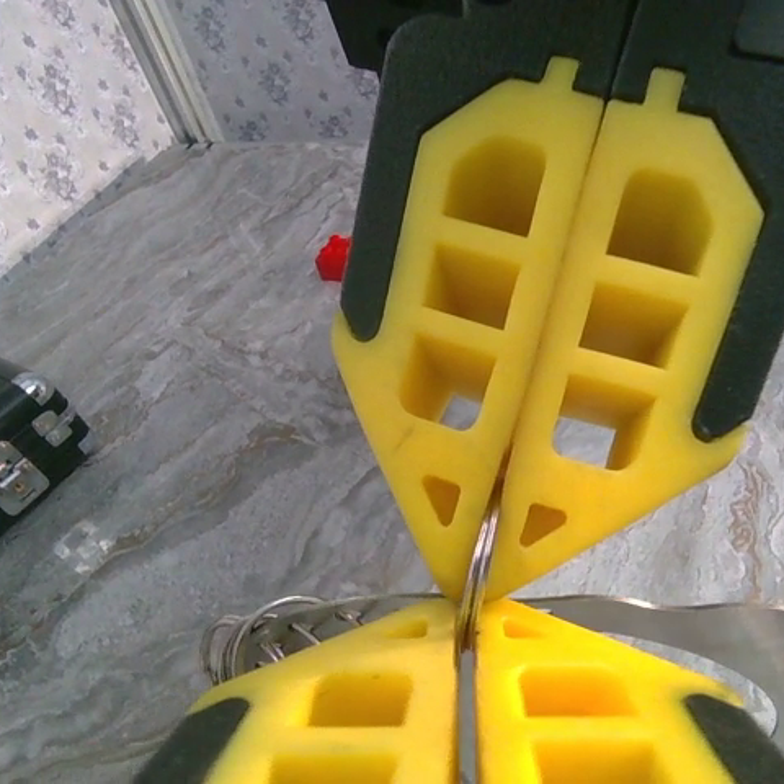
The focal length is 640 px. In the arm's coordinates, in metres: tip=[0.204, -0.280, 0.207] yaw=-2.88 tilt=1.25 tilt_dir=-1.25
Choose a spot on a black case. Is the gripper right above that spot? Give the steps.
Black case: pixel (5, 436)
Where the gripper would land: (462, 634)
Error right in the picture ≈ -0.276 m
Error up in the picture ≈ 0.190 m
Picture right, in the arm's axes = (cos(yaw), sin(yaw)) = (cos(-2.88), sin(-2.88)) = (-0.966, -0.259)
Picture up, in the arm's axes = (-sin(yaw), cos(yaw)) = (0.259, -0.966)
Move = error right · picture right + error up · picture up = -0.276 · (-0.966, -0.259) + 0.190 · (0.259, -0.966) = (0.316, -0.112) m
New position = tip + move = (0.204, -0.280) + (0.316, -0.112) = (0.520, -0.392) m
Length of the move = √(0.316² + (-0.112)²) = 0.335 m
Lined up (within 0.02 m)? 0.335 ≥ 0.02, so no
